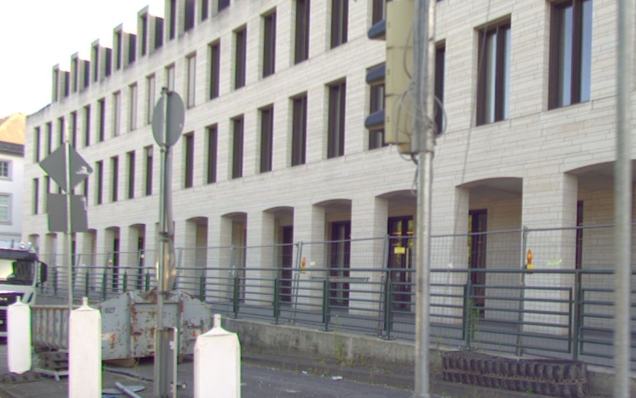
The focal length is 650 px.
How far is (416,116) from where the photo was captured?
11.8ft

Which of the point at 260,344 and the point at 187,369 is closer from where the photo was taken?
the point at 187,369

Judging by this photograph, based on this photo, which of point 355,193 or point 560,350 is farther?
point 355,193

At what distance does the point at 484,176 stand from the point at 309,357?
6.66 meters

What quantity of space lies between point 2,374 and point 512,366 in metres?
9.13

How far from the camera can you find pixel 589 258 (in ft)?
54.3

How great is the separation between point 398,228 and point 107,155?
2254 centimetres

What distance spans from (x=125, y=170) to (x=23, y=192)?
61.0 feet

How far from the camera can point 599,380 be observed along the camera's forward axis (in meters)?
7.27

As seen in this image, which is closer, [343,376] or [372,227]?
[343,376]

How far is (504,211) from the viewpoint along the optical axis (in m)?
19.3

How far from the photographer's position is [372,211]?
20.3m

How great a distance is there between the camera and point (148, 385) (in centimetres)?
1080

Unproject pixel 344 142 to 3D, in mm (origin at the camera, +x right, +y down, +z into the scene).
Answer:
(954, -1847, 22564)

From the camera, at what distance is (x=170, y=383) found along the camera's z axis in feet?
36.0

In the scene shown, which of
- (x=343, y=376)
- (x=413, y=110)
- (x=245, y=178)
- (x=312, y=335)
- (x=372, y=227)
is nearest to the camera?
(x=413, y=110)

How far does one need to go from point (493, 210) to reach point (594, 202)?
3717 mm

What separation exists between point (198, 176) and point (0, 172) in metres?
43.0

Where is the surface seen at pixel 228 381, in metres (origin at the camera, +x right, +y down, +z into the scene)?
(-1.51, 3.03, 11.26)

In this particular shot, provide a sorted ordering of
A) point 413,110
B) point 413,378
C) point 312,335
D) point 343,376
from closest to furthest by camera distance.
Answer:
point 413,110 < point 413,378 < point 343,376 < point 312,335

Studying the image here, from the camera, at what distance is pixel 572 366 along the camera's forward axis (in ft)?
24.0

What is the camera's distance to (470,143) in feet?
55.4

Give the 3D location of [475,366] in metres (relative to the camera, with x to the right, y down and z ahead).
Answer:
(2.14, 2.21, 8.49)
